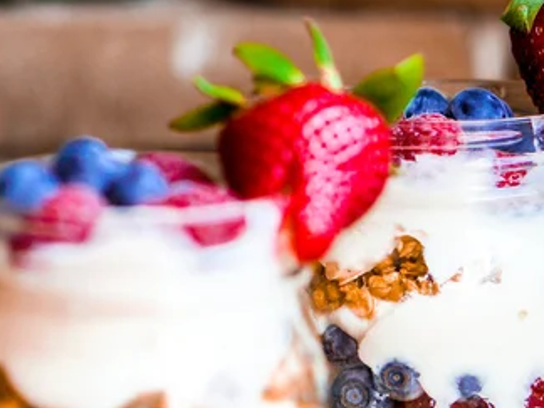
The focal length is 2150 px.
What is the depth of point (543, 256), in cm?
52.5
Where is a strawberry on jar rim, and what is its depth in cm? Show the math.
Pixel: (306, 136)
Endpoints: (175, 120), (390, 160)
Span in the image = sqrt((390 - 175)**2 + (160 - 120)**2) = 219 px
Actual span ~ 4.7 cm
Distance from the camera = focal length * actual span / span in the image = 2150 * 4.7 / 219 = 46.1 cm
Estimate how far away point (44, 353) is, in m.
0.445
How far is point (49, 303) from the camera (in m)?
0.445
